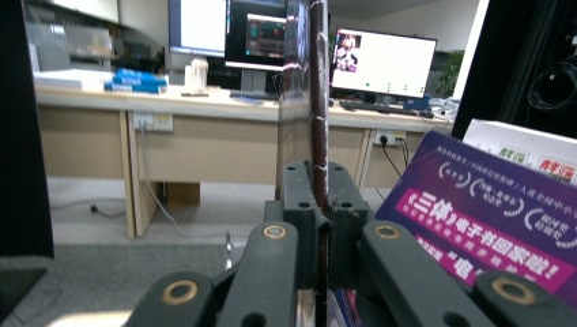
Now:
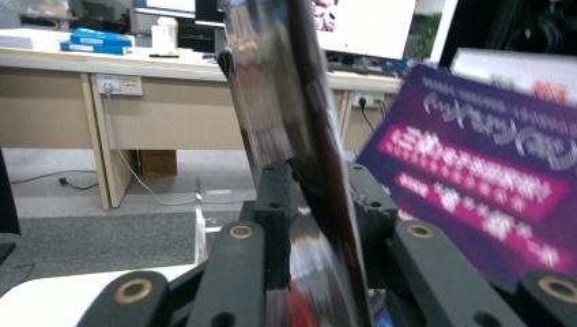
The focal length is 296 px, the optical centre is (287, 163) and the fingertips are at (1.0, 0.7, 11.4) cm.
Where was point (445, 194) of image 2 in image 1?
[458, 260]
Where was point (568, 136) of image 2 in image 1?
[572, 219]
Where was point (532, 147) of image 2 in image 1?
[540, 225]
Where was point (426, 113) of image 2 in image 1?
[440, 178]
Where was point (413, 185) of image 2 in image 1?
[427, 248]
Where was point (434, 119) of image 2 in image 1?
[447, 184]
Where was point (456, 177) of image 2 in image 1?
[468, 244]
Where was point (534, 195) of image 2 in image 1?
[542, 271]
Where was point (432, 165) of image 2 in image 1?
[445, 230]
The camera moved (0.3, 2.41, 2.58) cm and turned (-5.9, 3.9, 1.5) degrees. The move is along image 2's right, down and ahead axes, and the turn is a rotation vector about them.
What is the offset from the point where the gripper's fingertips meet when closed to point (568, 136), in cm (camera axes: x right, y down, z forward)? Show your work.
Same point in image 1: (572, 219)
Lens distortion: small
Without the rotation = (572, 219) rotated by (5.9, -3.9, -1.5) degrees = (533, 179)
Disparity in y = 179 - 136 = 43 px
Pixels from centre = 179 - 163 = 16 px
Depth = (focal length × move down - pixels from centre × move ahead) / disparity = (296 × 2.41 - 16 × 2.58) / 43 = (713.36 - 41.28) / 43 = 672.08 / 43 = 15.6 cm
Right of the camera = (x - centre x) × depth / focal length = (568 - 287) × 15.6 / 296 = 14.8 cm
Down from the camera = (y - centre y) × depth / focal length = (136 - 163) × 15.6 / 296 = -1.4 cm
From the fingertips = (right, down, depth) - fingertips = (14.8, -1.4, 15.6) - (1.0, 0.7, 11.4) = (13.8, -2.1, 4.2) cm
Would the fingertips close on that exact spot? no
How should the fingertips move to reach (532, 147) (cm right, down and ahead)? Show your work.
Same point in image 1: (540, 225)
Lens distortion: small
Without the rotation = (540, 225) rotated by (5.9, -3.9, -1.5) degrees = (505, 185)
Disparity in y = 185 - 147 = 38 px
Pixels from centre = 185 - 163 = 22 px
Depth = (focal length × move down - pixels from centre × move ahead) / disparity = (296 × 2.41 - 22 × 2.58) / 38 = (713.36 - 56.76) / 38 = 656.6 / 38 = 17.3 cm
Right of the camera ≈ 14.5 cm
Down from the camera ≈ -0.9 cm
From the fingertips = (right, down, depth) - fingertips = (14.5, -0.9, 17.3) - (1.0, 0.7, 11.4) = (13.5, -1.6, 5.9) cm
Would the fingertips close on that exact spot? no
